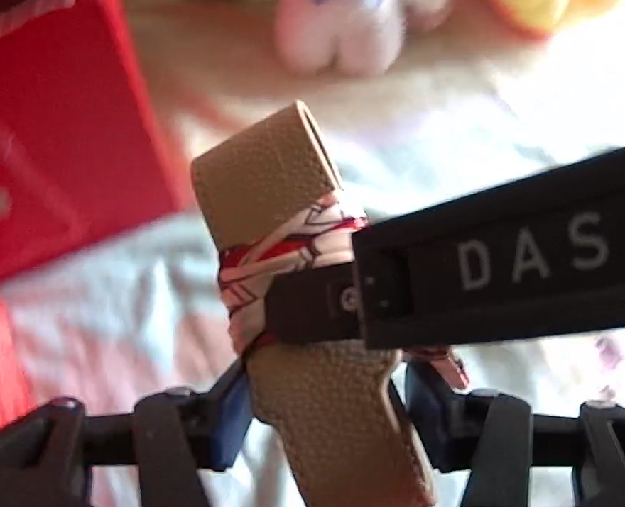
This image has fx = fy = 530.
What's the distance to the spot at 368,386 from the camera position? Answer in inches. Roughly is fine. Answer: roughly 5 in
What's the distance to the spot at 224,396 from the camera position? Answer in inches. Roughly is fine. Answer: roughly 4 in
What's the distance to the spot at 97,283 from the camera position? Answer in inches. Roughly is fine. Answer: roughly 9 in
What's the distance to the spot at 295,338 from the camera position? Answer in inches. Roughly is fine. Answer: roughly 5 in
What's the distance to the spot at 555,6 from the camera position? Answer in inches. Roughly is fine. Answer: roughly 10 in
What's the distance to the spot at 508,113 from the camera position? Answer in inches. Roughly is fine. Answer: roughly 11 in
